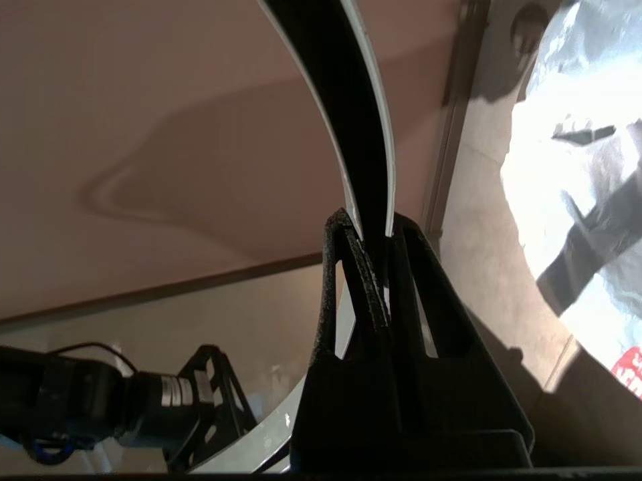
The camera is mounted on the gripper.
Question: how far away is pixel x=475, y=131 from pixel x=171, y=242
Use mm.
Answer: 478 millimetres

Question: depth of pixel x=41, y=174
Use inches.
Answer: 20.1 inches

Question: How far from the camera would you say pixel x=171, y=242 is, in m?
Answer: 0.623 metres

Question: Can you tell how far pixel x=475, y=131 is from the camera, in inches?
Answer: 25.4 inches

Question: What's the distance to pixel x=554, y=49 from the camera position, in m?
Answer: 0.232 metres

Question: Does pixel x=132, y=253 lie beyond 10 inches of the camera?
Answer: yes

